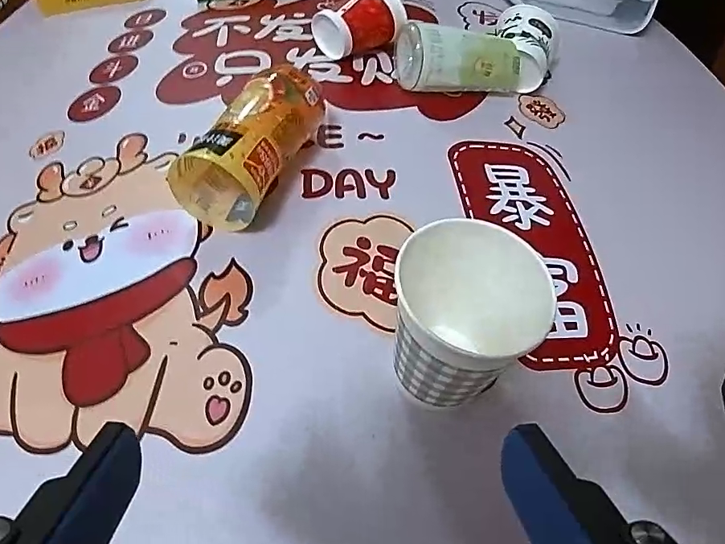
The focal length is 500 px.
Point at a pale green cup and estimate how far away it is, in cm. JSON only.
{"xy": [460, 58], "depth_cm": 38.0}
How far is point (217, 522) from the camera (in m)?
0.224
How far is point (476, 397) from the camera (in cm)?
26.2
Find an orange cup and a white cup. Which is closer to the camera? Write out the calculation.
Orange cup: pixel (251, 146), depth ≈ 29.6 cm
White cup: pixel (528, 34), depth ≈ 40.1 cm
Compare the depths: 29.6 < 40.1
Answer: orange cup
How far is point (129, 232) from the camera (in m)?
0.329
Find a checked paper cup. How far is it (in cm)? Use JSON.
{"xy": [468, 315], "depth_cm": 22.6}
